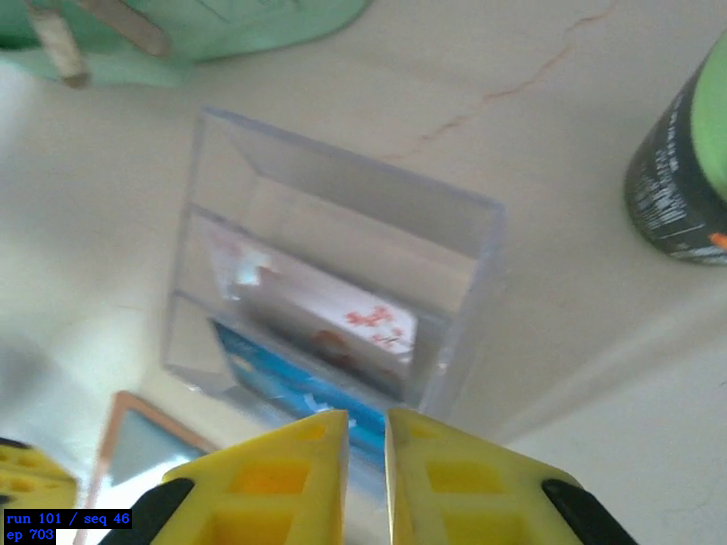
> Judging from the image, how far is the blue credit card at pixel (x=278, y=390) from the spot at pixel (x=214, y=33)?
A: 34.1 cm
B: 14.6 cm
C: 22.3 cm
B
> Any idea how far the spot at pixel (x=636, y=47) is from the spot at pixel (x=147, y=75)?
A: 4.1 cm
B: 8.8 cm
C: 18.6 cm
C
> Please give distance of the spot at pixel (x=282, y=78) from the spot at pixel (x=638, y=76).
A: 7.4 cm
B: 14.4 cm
B
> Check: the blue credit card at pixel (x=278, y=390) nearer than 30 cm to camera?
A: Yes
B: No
A
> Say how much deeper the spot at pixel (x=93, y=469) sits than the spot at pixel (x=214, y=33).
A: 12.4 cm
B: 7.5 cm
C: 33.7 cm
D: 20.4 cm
B
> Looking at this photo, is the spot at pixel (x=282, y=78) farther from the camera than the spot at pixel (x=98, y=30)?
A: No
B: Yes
B
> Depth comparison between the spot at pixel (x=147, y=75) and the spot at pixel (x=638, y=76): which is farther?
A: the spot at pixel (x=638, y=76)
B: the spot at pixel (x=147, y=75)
B
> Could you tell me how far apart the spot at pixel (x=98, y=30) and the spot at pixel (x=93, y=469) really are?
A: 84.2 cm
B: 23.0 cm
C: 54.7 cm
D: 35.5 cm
B
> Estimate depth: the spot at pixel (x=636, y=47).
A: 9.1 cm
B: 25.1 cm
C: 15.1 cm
C
